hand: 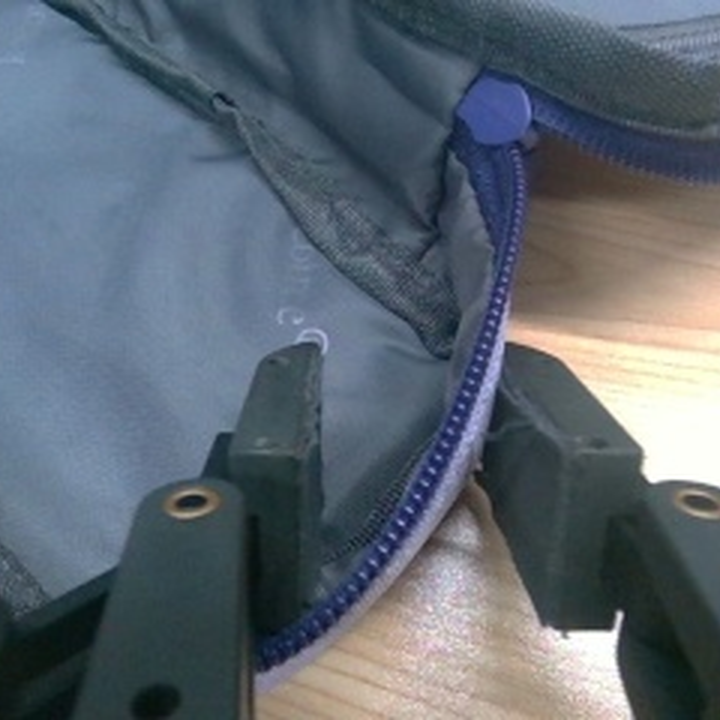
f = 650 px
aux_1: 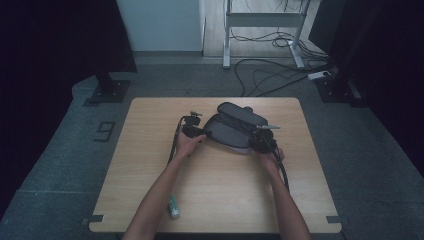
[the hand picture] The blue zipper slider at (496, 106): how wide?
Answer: 1.2 cm.
